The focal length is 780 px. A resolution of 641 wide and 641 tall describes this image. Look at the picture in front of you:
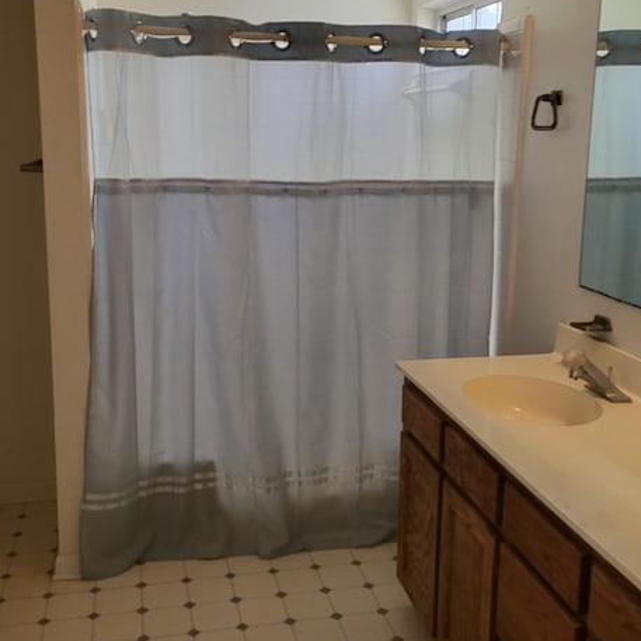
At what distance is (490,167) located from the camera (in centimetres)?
284

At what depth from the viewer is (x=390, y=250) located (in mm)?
2822

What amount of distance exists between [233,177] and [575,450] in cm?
147

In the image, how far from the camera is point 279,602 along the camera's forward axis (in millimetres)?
2632

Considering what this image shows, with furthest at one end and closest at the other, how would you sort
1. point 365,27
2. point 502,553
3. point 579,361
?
point 365,27
point 579,361
point 502,553

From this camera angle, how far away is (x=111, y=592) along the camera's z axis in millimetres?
2680

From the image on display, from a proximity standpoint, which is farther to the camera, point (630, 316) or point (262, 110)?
point (262, 110)

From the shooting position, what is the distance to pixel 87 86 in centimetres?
249

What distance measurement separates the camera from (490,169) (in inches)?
112

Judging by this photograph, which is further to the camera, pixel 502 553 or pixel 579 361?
pixel 579 361

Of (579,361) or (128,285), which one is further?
(128,285)

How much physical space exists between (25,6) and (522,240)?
2105 millimetres

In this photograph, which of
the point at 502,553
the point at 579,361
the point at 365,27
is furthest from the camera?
the point at 365,27

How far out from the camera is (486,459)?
186cm

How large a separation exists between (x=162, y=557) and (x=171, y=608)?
312 mm

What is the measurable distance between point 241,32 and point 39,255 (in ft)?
4.26

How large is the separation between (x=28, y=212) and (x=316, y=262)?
1244 millimetres

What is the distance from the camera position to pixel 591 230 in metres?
2.35

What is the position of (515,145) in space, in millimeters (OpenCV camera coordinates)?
(704, -634, 2792)

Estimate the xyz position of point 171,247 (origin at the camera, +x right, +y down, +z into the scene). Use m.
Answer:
(-0.51, -0.25, 2.66)

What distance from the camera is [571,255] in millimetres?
2474

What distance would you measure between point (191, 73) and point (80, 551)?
5.54 feet

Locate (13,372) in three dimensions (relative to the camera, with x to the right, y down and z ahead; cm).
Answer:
(-129, 22, 325)
